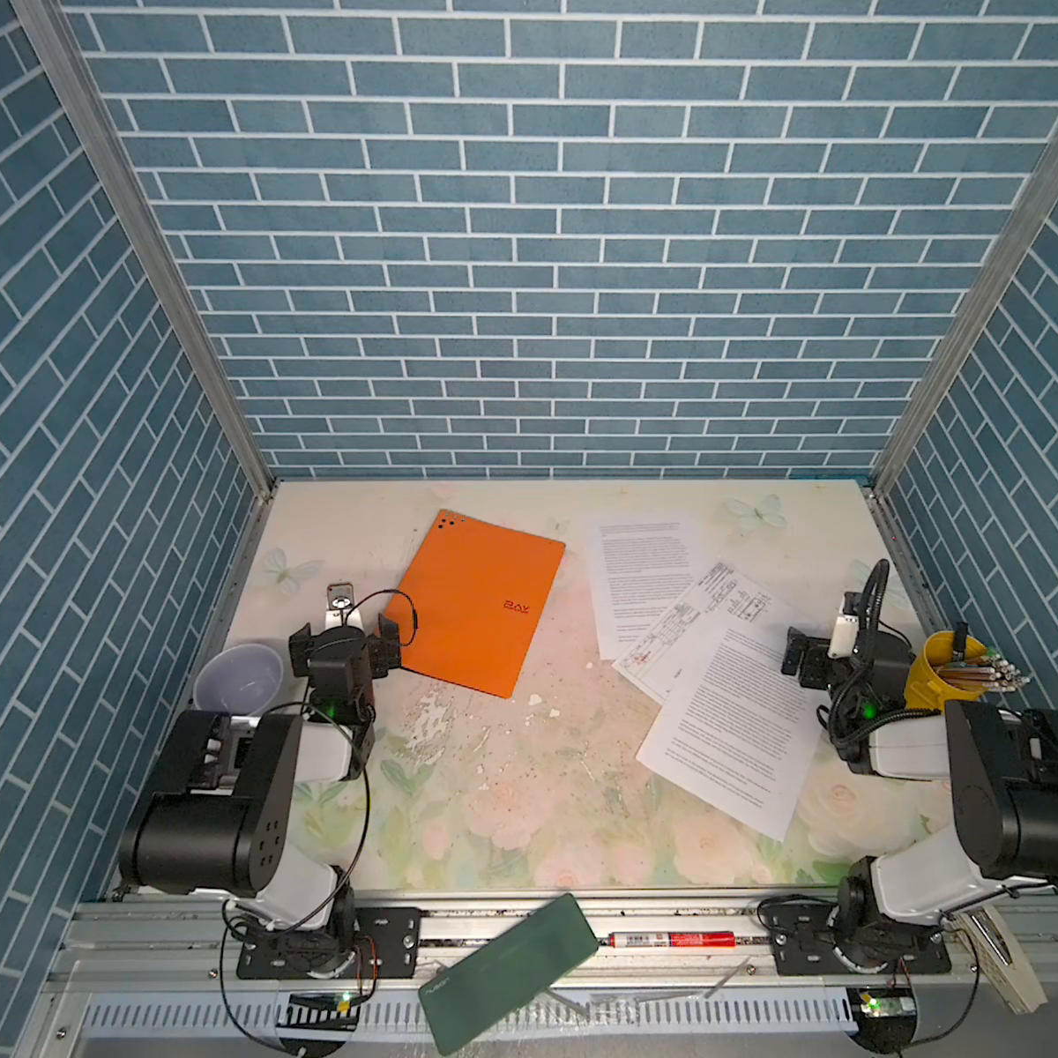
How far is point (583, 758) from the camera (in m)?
0.897
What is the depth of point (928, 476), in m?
1.145
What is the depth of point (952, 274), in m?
0.969
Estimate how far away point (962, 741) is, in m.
0.504
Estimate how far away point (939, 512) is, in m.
1.109
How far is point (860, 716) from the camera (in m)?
0.756
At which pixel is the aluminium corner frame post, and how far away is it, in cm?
(973, 334), 101.7 cm
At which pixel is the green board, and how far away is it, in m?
(559, 926), 0.750 m
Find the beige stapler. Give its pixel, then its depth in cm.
(995, 955), 72.6 cm
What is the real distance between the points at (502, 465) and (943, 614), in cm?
82.4
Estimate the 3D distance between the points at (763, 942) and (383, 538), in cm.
82.4
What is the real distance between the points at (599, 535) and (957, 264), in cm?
68.3
